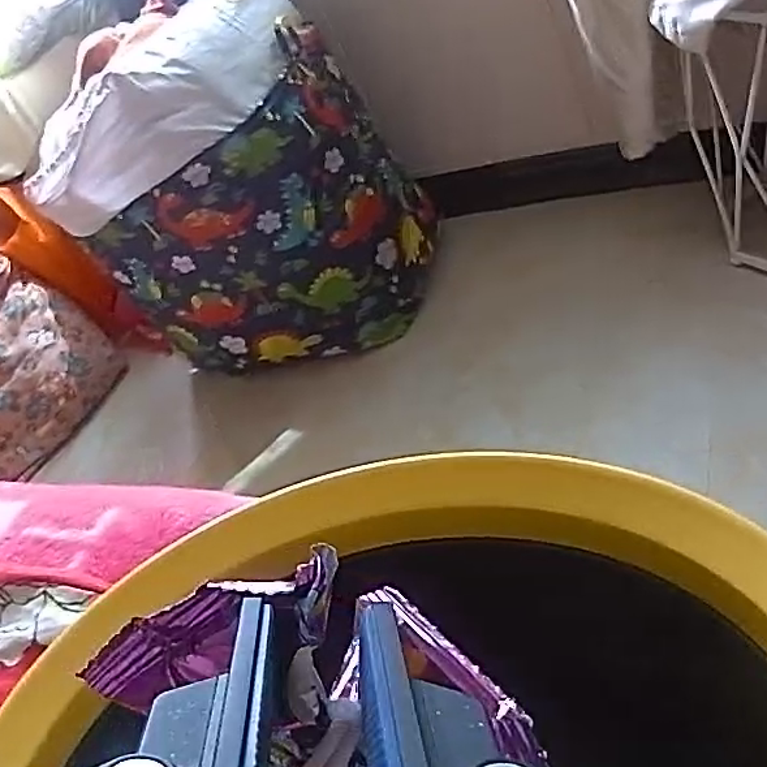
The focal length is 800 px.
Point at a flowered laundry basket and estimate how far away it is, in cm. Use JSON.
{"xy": [292, 241], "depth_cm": 115.1}
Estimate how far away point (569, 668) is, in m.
0.247
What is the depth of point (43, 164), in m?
1.166
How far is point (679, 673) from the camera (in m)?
0.217
